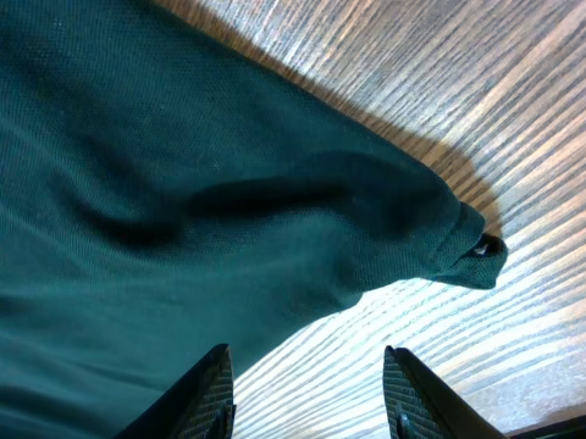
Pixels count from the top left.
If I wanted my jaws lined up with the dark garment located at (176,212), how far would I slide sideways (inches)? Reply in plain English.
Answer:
1.8 inches left to line up with the dark garment located at (176,212).
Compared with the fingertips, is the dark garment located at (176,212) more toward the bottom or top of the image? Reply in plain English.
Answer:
The dark garment located at (176,212) is nearer the top of the image than the fingertips.
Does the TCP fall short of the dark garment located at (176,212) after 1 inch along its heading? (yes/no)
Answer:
Yes.
